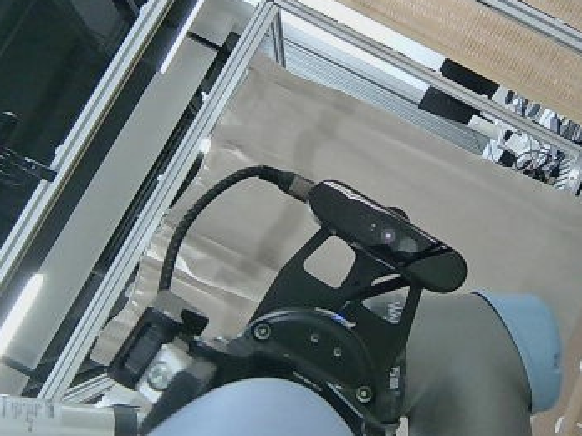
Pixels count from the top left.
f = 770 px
greater camera distance (point (517, 396), point (251, 323)) = point (517, 396)
depth reading for point (335, 311) (centimetres) = 39.7
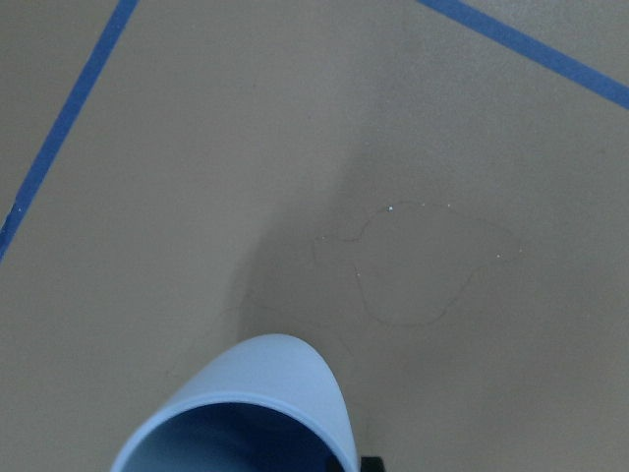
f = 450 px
depth reading for point (13, 245) (centimetres) = 25.6
